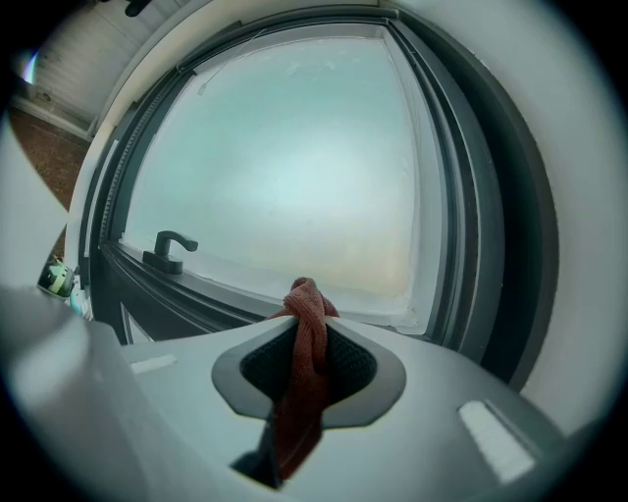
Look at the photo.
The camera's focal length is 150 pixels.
Quick one: depth of point [391, 119] in cm? Use a full sentence.
Answer: From the lens, point [391, 119] is about 17.4 centimetres away.
Quick one: depth of point [201, 255] in cm? Use a full sentence.
Answer: From the lens, point [201, 255] is about 20.2 centimetres away.
Quick one: depth of point [257, 162] in cm? Use a full sentence.
Answer: From the lens, point [257, 162] is about 20.1 centimetres away.
Quick one: depth of point [431, 136] in cm? Use a full sentence.
Answer: From the lens, point [431, 136] is about 13.0 centimetres away.
Quick one: depth of point [298, 323] in cm? Use a full sentence.
Answer: From the lens, point [298, 323] is about 9.2 centimetres away.
Quick one: depth of point [282, 205] in cm? Use a full sentence.
Answer: From the lens, point [282, 205] is about 18.9 centimetres away.
